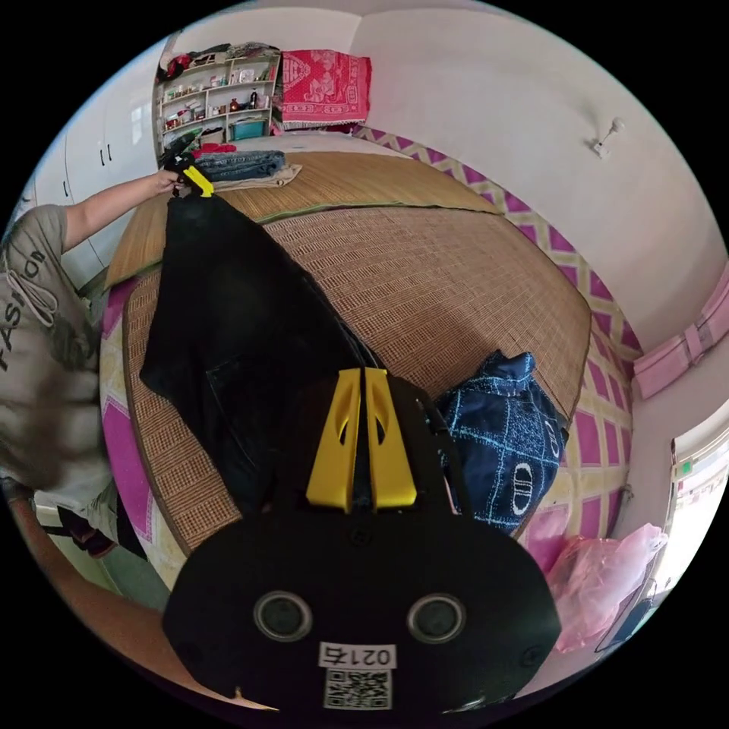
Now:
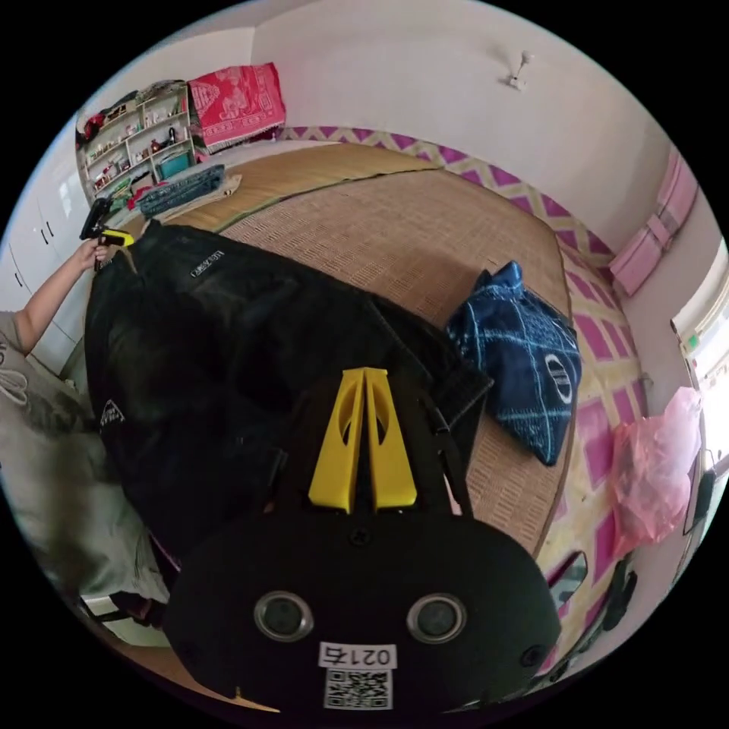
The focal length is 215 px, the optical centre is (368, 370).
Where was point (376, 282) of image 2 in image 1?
[380, 335]
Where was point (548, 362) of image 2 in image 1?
[517, 470]
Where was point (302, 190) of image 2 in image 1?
[351, 204]
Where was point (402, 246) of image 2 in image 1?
[425, 299]
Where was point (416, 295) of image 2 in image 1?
[416, 360]
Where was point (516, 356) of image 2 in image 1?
[484, 460]
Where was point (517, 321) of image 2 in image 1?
[502, 423]
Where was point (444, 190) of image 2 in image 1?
[494, 241]
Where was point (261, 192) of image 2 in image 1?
[312, 193]
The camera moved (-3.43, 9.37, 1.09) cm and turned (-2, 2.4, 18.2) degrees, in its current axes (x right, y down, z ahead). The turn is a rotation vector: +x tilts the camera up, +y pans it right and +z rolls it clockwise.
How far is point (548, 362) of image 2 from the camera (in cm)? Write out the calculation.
Same point in image 1: (517, 470)
Lens distortion: too large to triangulate
Estimated depth: about 31.6 cm
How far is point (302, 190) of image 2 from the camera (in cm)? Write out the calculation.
Same point in image 1: (351, 204)
Lens distortion: too large to triangulate
Estimated depth: about 64.1 cm
